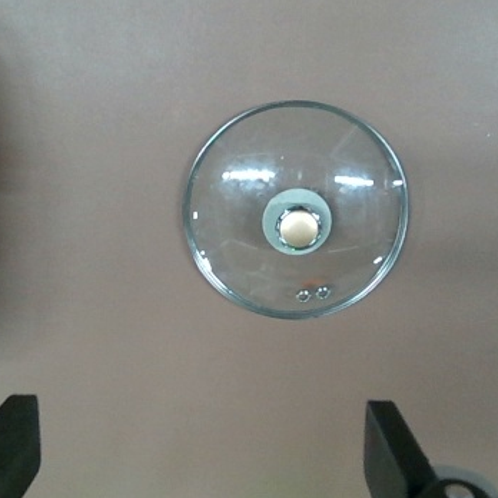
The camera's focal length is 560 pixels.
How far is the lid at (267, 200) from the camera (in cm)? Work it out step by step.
Physical span: about 24.0 cm
Edges: (191, 175), (402, 245)
Apparent span = sqrt((402 - 191)^2 + (245 - 175)^2) = 222 px
Distance = focal length * physical span / apparent span = 560 * 24.0 / 222 = 60.5 cm
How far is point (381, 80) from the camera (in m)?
0.566
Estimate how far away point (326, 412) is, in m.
0.655
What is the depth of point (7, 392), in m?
0.664
